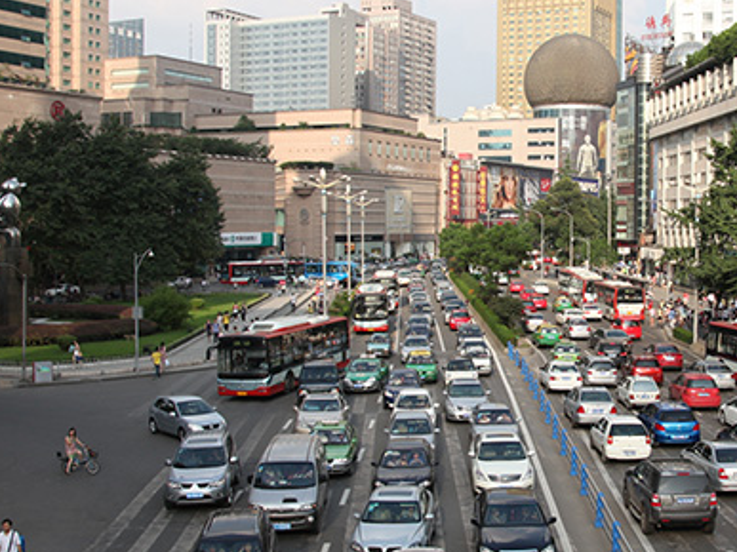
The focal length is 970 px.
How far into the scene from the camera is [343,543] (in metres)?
21.7

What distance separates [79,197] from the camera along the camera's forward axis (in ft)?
232

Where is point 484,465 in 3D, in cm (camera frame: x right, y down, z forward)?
(291, 471, 2406)

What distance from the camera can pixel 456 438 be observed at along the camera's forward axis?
105 ft

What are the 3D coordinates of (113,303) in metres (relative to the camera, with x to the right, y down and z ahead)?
(-17.83, 1.91, 71.39)

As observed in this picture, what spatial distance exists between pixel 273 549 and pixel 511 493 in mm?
4837

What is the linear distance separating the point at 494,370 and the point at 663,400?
12.2m

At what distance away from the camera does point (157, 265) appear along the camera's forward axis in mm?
74251

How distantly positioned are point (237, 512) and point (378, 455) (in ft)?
38.2

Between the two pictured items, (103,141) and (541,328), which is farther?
(103,141)

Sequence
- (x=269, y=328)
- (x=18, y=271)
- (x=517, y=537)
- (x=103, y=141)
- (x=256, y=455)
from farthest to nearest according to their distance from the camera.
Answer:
(x=103, y=141) → (x=18, y=271) → (x=269, y=328) → (x=256, y=455) → (x=517, y=537)

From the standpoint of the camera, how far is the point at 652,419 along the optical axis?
30.4m

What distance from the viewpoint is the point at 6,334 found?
56.9 metres

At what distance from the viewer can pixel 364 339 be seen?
62.8 metres

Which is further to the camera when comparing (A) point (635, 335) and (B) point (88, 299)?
(B) point (88, 299)

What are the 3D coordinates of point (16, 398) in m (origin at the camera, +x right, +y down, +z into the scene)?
(-14.92, 5.23, 43.78)

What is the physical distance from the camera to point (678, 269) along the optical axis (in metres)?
61.0

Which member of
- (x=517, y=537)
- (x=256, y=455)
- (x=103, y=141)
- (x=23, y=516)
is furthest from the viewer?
(x=103, y=141)

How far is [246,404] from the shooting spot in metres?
40.6

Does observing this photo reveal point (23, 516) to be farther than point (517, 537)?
Yes

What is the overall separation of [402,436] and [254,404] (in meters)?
15.4

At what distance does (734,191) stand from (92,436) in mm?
39074

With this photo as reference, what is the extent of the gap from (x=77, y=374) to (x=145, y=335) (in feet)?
41.6
